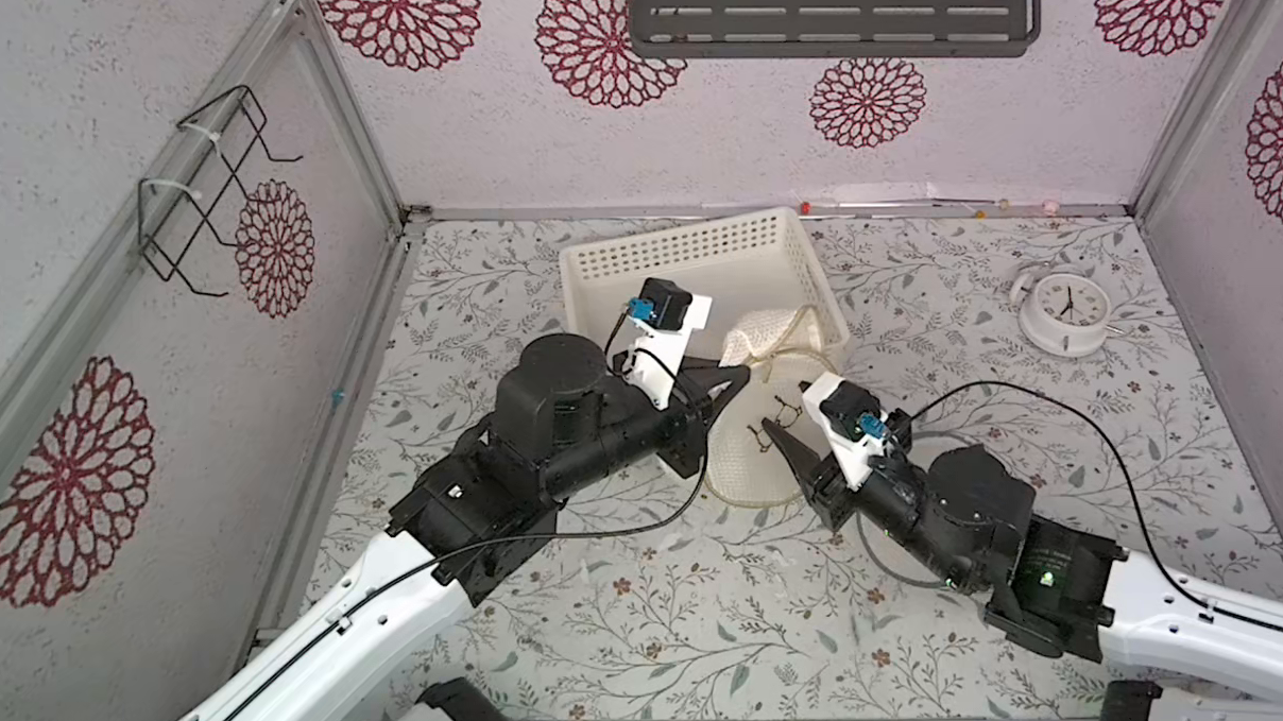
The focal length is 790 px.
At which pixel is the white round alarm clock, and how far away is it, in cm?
(1063, 314), 105.9 cm
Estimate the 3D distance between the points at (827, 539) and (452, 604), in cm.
51.3
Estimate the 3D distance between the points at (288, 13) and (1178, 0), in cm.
111.9
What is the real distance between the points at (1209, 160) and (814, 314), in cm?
74.9
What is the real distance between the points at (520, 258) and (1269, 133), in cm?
102.1
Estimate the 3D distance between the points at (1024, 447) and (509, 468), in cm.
68.5
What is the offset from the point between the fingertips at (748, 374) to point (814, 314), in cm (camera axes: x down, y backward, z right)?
-4.9, -5.1, 6.2
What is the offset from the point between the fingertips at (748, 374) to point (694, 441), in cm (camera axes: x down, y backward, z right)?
4.0, 9.1, -4.2
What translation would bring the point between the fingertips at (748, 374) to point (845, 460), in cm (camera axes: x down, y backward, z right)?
5.5, 8.6, 7.2
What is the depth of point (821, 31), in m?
0.947
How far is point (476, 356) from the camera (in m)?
1.067
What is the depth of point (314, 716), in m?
0.434
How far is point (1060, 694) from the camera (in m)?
0.805
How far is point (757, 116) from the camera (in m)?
1.165
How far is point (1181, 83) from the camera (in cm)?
111.8
